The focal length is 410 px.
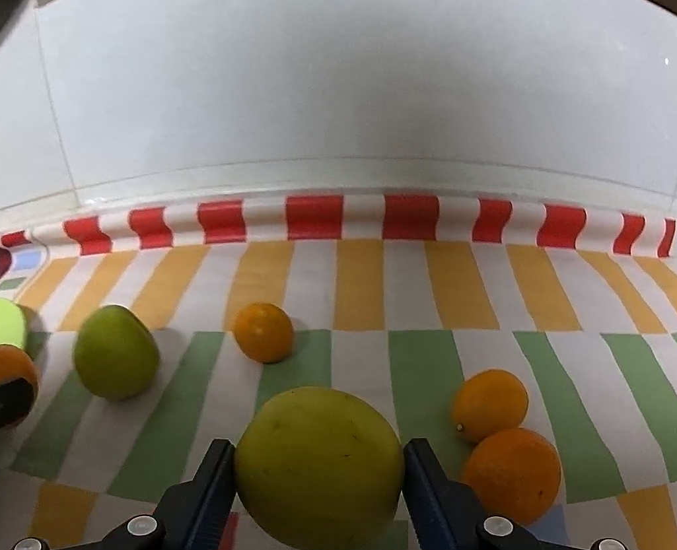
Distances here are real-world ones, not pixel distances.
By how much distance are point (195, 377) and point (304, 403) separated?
0.124 metres

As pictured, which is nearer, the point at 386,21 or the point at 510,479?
the point at 510,479

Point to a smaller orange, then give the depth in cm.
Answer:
(489, 405), 15.9 cm

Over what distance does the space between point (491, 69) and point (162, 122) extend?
261 mm

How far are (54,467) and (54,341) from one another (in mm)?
112

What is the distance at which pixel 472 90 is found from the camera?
282mm

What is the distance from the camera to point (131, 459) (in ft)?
0.530

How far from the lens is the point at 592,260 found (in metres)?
0.308

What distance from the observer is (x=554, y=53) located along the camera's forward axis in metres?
0.257

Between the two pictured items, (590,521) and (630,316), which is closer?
(590,521)

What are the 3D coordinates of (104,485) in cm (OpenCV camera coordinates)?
(-10.9, 9.4, 14.7)

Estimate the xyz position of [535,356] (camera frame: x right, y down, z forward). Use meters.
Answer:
(0.116, 0.044, 0.216)

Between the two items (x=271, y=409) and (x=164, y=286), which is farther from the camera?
(x=164, y=286)

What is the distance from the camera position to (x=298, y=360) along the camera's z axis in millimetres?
217

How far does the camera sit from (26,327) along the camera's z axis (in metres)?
0.250

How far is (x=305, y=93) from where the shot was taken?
0.288 meters

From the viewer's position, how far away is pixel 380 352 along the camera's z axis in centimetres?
22.1

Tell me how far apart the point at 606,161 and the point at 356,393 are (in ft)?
1.007

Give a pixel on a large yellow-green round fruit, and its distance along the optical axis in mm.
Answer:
(320,468), 91 mm
